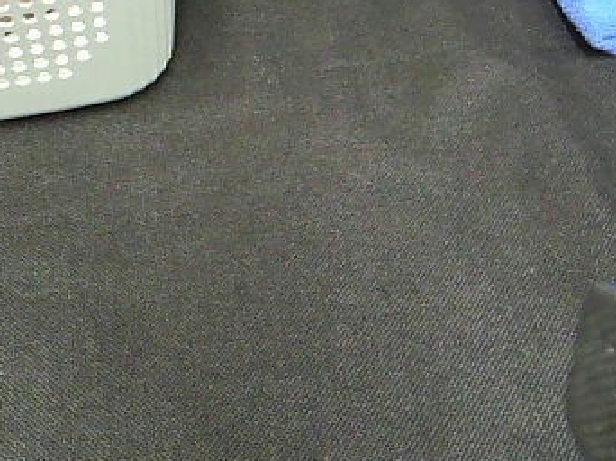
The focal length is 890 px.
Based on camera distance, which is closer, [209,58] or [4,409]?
[4,409]

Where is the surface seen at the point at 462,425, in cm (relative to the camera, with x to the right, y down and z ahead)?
(5.6, 7.1, 35.0)

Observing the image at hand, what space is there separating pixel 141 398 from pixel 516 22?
0.885ft

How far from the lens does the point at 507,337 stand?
0.369 metres

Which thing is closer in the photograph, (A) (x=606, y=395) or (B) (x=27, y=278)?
(A) (x=606, y=395)

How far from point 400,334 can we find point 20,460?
15.2 cm

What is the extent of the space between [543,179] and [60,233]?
0.215 meters

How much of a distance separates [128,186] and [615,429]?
12.21 inches

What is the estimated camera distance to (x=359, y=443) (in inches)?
13.53

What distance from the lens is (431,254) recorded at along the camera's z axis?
1.269 ft

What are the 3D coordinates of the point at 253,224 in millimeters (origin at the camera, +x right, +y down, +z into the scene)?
(-24, -3, 389)

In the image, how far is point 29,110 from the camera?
0.406m

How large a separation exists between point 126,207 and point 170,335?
6.4cm

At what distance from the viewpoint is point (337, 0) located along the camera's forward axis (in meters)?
0.465

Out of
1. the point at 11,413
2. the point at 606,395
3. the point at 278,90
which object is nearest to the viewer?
the point at 606,395

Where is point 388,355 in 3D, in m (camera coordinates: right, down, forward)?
(0.031, 0.048, 0.361)

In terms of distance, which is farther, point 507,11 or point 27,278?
point 507,11

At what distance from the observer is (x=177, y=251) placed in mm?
380

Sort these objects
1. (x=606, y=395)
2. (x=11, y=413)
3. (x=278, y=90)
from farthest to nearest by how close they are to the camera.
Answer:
(x=278, y=90) > (x=11, y=413) > (x=606, y=395)

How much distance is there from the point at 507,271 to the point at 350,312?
0.069 metres

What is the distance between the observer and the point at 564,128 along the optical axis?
1.400 feet

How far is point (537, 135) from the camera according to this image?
1.389 ft

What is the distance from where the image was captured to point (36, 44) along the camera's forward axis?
0.368 m
